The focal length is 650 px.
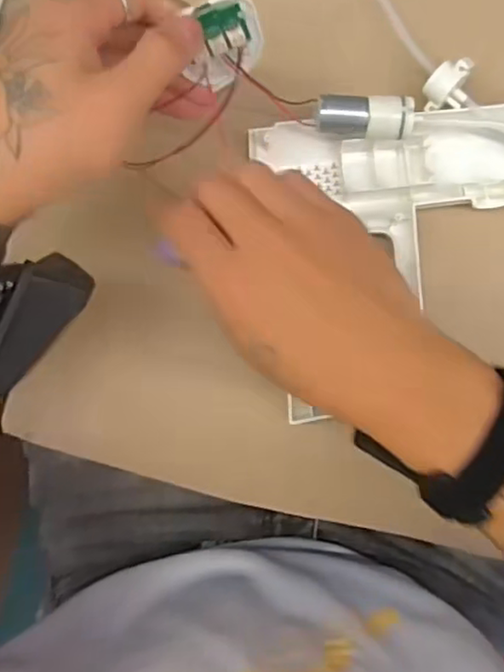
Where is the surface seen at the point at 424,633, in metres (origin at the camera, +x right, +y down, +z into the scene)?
(0.107, 0.179, 0.420)

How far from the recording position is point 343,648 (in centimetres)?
40.0

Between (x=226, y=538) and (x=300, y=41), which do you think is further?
(x=226, y=538)

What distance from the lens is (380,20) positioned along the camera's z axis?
408 mm

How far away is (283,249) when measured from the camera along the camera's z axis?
299 millimetres

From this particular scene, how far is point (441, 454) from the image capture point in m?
0.292

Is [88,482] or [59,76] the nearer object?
[59,76]

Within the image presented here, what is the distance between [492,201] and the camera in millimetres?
403

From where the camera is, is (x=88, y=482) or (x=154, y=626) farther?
(x=88, y=482)

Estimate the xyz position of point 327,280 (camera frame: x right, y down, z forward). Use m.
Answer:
(0.035, -0.026, 0.298)

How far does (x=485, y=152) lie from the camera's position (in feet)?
1.424

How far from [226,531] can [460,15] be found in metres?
0.419

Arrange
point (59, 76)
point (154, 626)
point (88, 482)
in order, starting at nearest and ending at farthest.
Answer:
point (59, 76) < point (154, 626) < point (88, 482)

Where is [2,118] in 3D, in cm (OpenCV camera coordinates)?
(-10.6, -9.4, 28.0)

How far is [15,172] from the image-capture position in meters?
0.285

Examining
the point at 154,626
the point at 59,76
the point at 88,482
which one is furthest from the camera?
the point at 88,482

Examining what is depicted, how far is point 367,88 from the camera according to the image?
430 mm

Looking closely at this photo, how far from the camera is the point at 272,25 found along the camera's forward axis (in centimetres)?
43.5

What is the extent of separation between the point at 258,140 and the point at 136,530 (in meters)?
0.319

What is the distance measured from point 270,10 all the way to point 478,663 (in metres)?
0.431

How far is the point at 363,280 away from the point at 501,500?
4.48 inches

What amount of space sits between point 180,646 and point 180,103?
0.301 meters

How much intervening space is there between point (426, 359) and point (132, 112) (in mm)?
176
